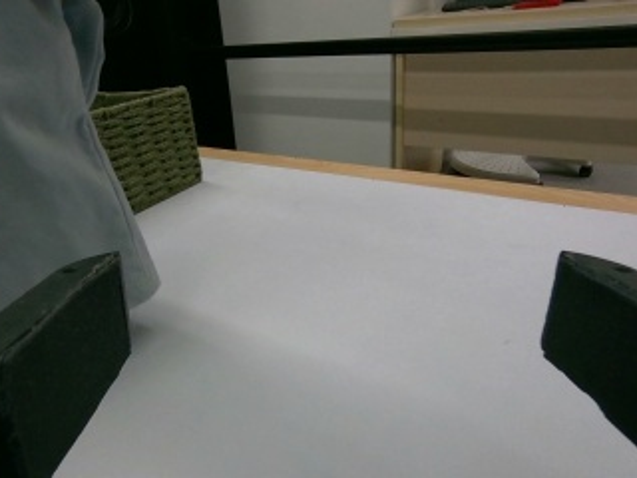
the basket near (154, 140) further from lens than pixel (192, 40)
no
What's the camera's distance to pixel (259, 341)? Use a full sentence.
The distance between the lens and pixel (259, 341) is 0.283 meters.
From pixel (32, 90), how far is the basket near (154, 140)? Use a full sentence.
Going straight from pixel (32, 90) to the basket near (154, 140) covers 0.267 meters.
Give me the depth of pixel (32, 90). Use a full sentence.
The distance between the lens and pixel (32, 90) is 0.222 meters.
